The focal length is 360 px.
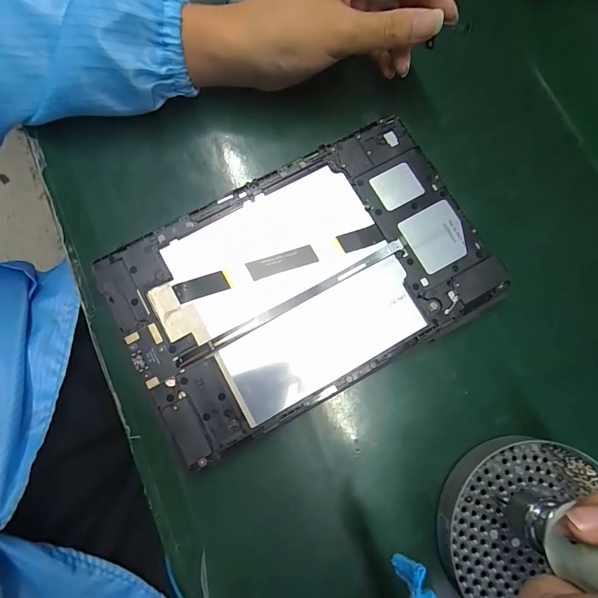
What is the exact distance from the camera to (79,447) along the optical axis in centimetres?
33.7

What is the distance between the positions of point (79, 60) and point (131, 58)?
31 mm

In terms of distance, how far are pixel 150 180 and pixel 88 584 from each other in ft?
1.149

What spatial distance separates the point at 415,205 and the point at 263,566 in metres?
0.255

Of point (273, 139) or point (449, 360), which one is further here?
point (273, 139)

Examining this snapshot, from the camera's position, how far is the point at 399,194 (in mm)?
257

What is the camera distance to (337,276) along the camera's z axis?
9.64 inches

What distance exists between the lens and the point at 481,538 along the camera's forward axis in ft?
0.722

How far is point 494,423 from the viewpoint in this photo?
245 mm

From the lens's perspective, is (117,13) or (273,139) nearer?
(117,13)

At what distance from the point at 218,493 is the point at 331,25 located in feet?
0.989

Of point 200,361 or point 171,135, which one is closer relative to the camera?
point 200,361

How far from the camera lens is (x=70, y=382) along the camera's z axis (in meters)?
0.340

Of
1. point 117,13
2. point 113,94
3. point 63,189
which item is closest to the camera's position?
point 117,13

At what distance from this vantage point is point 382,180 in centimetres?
26.0

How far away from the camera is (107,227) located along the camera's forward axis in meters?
0.259

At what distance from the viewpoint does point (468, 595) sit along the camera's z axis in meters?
0.213

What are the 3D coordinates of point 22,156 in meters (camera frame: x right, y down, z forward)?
(-0.807, -0.416, 1.065)

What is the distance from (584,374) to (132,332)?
31.3 cm

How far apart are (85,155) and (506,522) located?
386mm

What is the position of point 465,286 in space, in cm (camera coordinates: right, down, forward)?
(11.2, -0.9, 24.4)

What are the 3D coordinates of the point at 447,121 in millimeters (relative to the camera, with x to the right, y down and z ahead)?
(115, -138, 283)

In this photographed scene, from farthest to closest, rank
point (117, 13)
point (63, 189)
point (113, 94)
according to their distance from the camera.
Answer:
1. point (63, 189)
2. point (113, 94)
3. point (117, 13)
